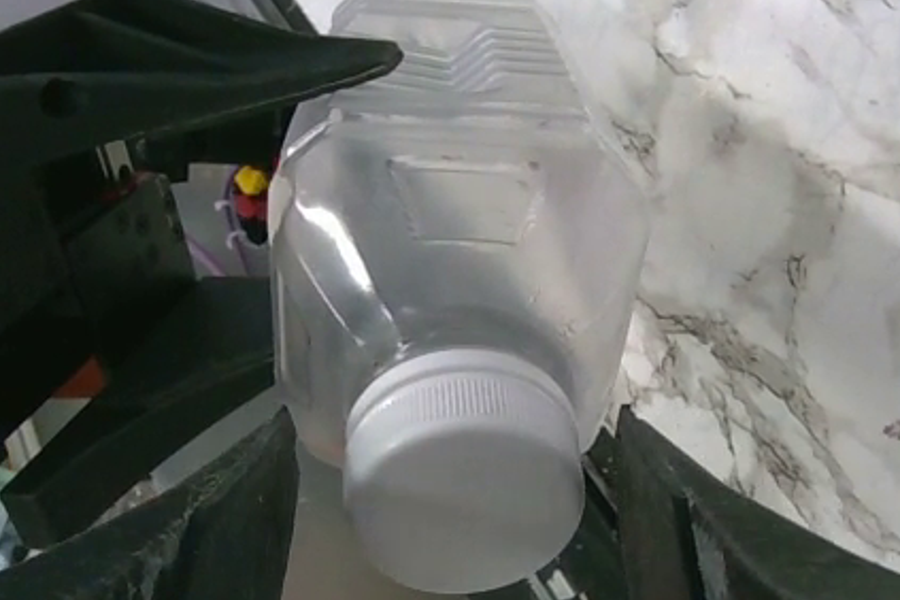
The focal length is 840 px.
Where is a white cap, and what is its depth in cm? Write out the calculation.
Pixel: (464, 484)
Endpoints: (462, 350), (462, 592)
Size in the image = 592 − 350 = 242 px
Physical size ≈ 4.0 cm
Depth = focal length × physical size ÷ size in the image = 840 × 4.0 ÷ 242 = 13.9 cm
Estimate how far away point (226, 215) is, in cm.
68.4
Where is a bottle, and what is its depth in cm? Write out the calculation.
Pixel: (458, 222)
Endpoints: (273, 247), (629, 322)
Size in the image = √((629 − 273)² + (322 − 247)²) = 364 px
Physical size ≈ 7.4 cm
Depth = focal length × physical size ÷ size in the image = 840 × 7.4 ÷ 364 = 17.1 cm
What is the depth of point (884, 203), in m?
0.29
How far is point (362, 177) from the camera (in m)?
0.16
